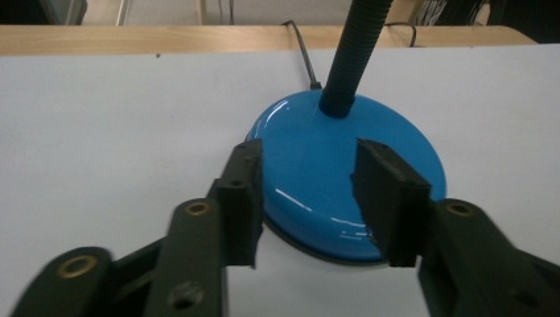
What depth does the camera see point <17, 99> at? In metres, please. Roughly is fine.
0.21 m
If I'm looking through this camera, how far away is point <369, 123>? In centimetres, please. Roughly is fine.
21 cm
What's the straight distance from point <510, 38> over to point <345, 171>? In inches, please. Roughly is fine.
22 in
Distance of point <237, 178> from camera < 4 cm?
no
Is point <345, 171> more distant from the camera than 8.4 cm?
yes
